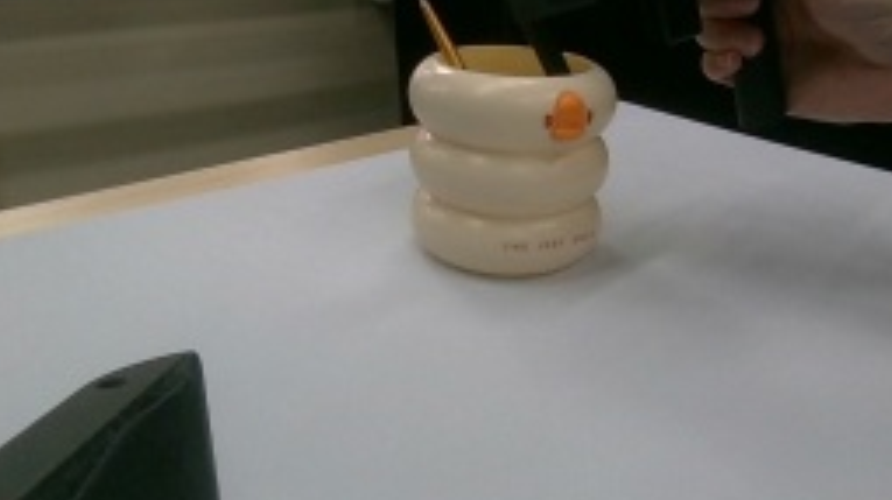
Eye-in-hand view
[request] 8 inches of clearance, enough for the cup? Reply YES or NO.
[reply] YES
[request] Say the depth of the cup.
[reply] 13.9 inches
